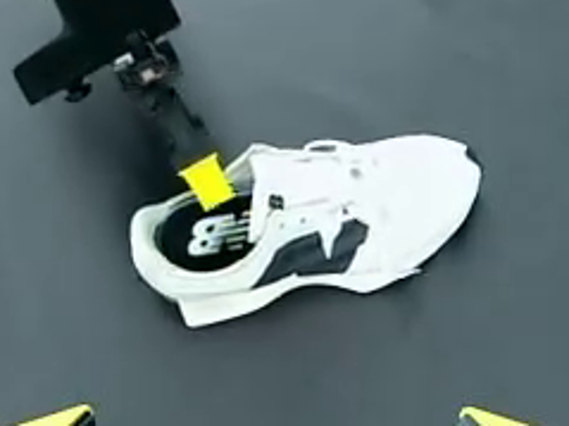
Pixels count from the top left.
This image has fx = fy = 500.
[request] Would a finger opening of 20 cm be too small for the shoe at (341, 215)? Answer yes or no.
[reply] no
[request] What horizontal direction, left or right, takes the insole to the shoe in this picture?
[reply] right
